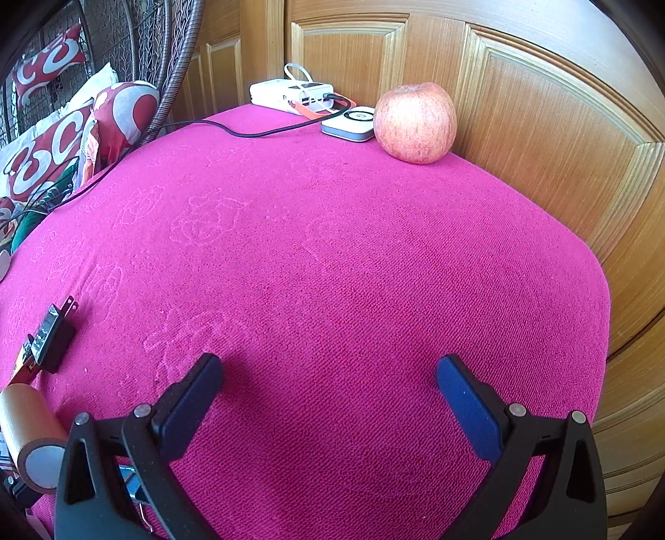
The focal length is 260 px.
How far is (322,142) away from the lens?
0.25 metres

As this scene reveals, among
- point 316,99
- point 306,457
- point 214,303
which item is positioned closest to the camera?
point 306,457

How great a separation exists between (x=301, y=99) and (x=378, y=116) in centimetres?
15.9

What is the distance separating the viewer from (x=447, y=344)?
4.72 inches

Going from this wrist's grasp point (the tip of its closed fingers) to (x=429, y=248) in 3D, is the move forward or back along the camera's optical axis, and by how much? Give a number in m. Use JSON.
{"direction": "forward", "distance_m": 0.029}

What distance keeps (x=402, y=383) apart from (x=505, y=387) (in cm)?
6.1

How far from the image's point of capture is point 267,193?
19.2 centimetres

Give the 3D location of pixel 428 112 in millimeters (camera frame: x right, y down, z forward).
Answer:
(85, -145, 174)

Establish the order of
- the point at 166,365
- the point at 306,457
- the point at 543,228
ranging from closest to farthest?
the point at 306,457 → the point at 166,365 → the point at 543,228

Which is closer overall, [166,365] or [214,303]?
[166,365]

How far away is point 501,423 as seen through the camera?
0.06 meters

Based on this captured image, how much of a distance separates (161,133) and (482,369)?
1.741 ft

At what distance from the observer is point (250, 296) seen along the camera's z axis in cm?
13.6

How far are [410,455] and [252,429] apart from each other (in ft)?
0.23

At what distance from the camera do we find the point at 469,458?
0.08 m

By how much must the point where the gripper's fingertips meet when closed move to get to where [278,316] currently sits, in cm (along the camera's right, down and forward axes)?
(-2.8, -1.8, 0.0)

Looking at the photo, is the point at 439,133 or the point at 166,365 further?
the point at 439,133

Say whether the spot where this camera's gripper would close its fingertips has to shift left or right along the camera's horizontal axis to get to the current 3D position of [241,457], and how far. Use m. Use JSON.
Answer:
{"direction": "left", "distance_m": 0.039}

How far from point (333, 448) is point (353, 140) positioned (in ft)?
0.90

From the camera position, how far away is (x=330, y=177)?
0.20 meters

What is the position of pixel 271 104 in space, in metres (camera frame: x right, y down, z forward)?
(-0.095, -0.286, 0.336)

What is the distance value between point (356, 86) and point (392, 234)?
288 mm

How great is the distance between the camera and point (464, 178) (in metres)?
0.21

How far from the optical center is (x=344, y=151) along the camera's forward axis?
23.7cm

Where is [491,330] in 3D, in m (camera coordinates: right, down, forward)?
(0.092, 0.028, 0.124)

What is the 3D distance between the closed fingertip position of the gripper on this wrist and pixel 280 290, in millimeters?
43
